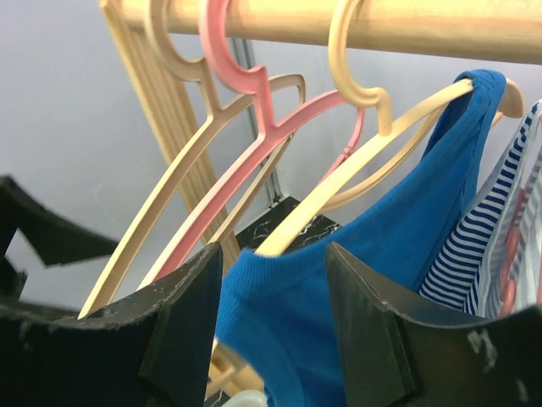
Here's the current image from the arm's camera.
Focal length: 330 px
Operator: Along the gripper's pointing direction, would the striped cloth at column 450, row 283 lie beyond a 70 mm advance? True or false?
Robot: False
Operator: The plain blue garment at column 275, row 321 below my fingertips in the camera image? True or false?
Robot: True.
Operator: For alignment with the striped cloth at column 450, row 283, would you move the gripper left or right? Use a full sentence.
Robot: In the photo, the striped cloth at column 450, row 283 is found to the right of the gripper.
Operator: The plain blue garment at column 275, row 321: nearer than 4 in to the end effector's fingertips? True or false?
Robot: True
